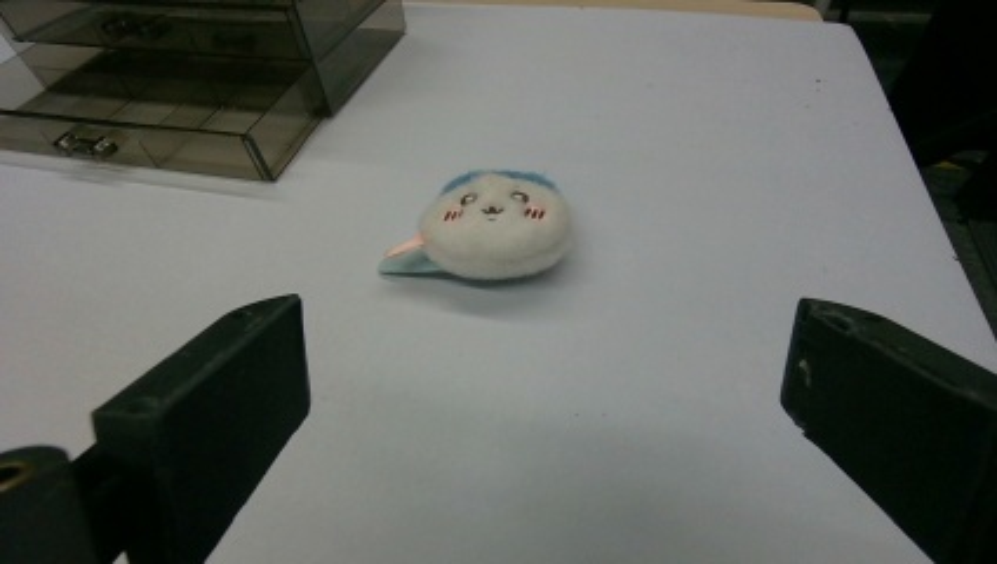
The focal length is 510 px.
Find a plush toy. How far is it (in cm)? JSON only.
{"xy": [492, 236], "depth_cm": 19.7}
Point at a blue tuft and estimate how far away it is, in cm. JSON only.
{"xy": [513, 175], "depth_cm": 22.3}
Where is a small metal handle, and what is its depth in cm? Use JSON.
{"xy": [97, 146], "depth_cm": 28.7}
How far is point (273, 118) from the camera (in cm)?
28.0
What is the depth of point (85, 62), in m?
0.363
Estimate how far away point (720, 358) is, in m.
0.190
